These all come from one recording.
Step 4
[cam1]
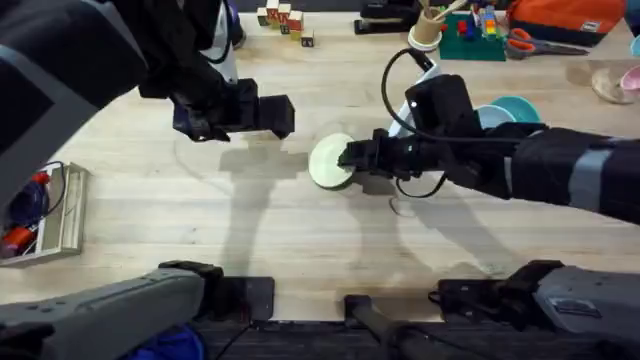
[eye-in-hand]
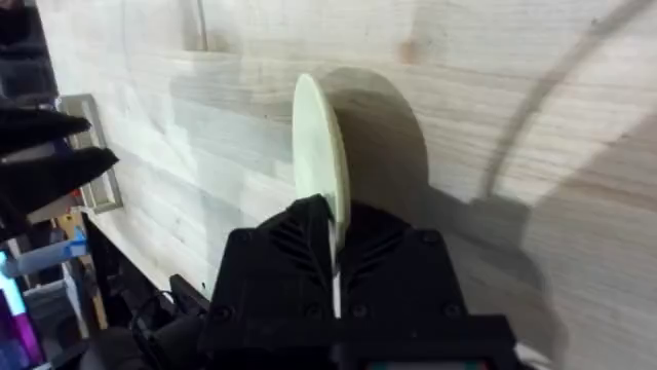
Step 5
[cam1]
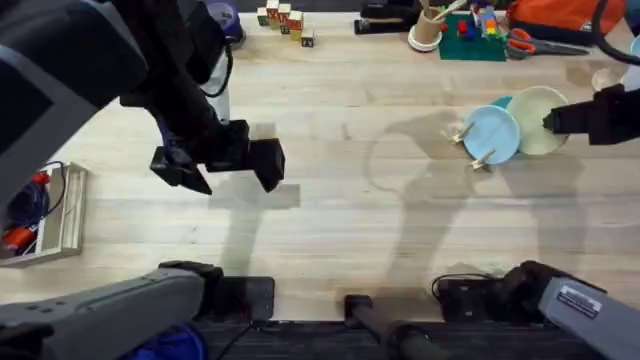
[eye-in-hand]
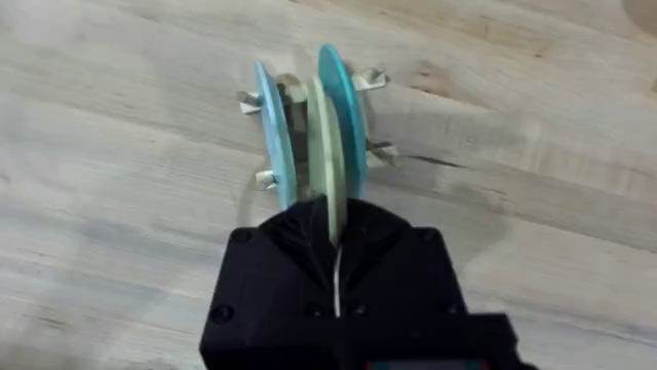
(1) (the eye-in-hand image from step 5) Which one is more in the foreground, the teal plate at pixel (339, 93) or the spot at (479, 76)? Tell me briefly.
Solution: The teal plate at pixel (339, 93) is nearer the lens.
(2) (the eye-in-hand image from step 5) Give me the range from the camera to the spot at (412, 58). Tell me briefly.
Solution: 0.336 metres or so.
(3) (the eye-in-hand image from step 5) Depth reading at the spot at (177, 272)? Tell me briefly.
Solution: About 0.351 metres.
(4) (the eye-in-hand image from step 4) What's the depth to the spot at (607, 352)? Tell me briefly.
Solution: Approximately 0.159 metres.
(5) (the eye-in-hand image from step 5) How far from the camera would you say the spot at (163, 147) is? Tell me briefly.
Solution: I'd say 0.337 metres.
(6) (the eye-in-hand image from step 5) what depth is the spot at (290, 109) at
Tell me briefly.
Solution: It's 0.332 metres away.
